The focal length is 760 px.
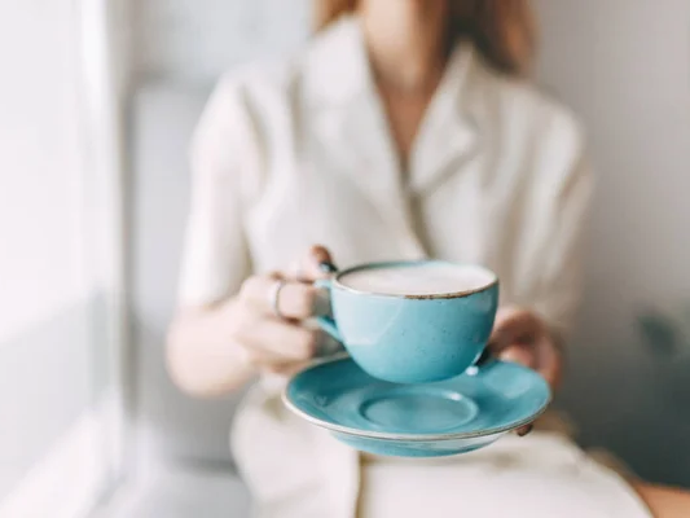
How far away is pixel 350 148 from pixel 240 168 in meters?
0.12

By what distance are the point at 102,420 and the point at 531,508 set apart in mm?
551

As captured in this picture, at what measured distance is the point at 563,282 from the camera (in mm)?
883

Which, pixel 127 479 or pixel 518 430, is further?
pixel 127 479

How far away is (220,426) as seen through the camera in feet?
2.97

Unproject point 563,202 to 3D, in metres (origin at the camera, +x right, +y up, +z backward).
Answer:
(0.26, 0.07, -0.89)

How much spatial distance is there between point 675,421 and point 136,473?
818 millimetres

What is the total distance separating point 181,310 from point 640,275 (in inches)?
28.8

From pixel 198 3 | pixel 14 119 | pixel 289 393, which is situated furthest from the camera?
pixel 198 3

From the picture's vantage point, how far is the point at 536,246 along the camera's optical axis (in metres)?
0.87

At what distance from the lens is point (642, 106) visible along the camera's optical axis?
1.12 meters

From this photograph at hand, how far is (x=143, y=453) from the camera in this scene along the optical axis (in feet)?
3.01

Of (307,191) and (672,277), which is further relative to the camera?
(672,277)

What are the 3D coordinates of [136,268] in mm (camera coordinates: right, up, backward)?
(-249, -12, -912)

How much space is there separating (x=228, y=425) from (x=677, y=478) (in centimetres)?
75

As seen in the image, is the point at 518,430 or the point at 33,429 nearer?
the point at 518,430

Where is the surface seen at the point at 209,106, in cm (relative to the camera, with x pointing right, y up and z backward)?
(-15, 17, -84)

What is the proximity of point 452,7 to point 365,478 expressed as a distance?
572mm

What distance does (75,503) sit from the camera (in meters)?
0.84

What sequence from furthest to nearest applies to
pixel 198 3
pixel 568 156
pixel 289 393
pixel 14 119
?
1. pixel 198 3
2. pixel 568 156
3. pixel 14 119
4. pixel 289 393

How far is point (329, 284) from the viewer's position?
1.75 ft

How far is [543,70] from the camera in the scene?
1.12m

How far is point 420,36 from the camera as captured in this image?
828 mm
